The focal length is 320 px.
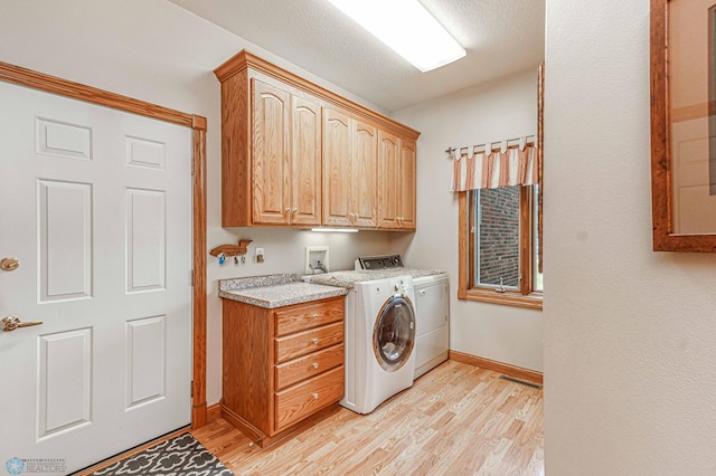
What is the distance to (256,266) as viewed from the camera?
8.36 ft

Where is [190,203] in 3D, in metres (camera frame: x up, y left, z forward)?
(0.23, 1.14, 2.19)

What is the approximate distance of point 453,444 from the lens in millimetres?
2020

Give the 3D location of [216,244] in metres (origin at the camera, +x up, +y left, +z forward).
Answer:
(-0.04, 1.01, 2.30)

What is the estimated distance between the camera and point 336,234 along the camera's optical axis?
326cm

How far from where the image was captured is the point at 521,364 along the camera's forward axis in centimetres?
296

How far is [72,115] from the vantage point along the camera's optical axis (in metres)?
1.75

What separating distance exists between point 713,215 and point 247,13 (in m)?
2.58

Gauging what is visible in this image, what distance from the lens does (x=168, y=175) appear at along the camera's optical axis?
210cm

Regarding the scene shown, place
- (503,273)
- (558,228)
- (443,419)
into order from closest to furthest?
1. (558,228)
2. (443,419)
3. (503,273)

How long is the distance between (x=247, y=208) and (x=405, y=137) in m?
2.07

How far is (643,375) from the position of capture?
75 centimetres

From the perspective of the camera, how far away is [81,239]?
1.78 metres

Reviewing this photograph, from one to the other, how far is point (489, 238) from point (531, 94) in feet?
4.52

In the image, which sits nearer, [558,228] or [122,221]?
[558,228]

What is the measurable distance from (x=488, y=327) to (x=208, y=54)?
10.9ft

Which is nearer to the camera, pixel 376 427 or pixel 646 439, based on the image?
pixel 646 439

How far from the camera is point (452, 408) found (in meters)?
2.44

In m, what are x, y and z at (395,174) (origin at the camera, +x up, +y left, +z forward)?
(0.66, -0.39, 3.37)

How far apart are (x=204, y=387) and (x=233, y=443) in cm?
43

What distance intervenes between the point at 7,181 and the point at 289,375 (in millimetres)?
1773

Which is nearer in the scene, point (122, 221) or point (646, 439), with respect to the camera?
point (646, 439)

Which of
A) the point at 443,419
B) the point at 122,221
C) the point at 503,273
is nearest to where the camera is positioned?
the point at 122,221
